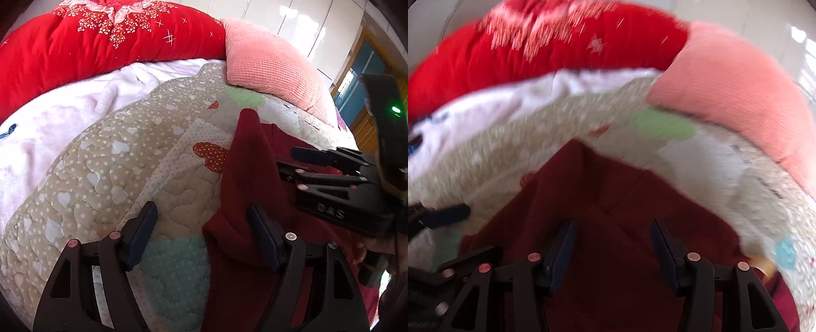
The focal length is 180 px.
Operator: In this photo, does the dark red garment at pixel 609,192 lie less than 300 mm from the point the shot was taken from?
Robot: Yep.
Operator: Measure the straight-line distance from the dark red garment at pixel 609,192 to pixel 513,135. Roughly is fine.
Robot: Approx. 147 mm.
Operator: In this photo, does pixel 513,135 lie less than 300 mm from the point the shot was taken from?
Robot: Yep.
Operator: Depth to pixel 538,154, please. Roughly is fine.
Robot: Approx. 184 mm.
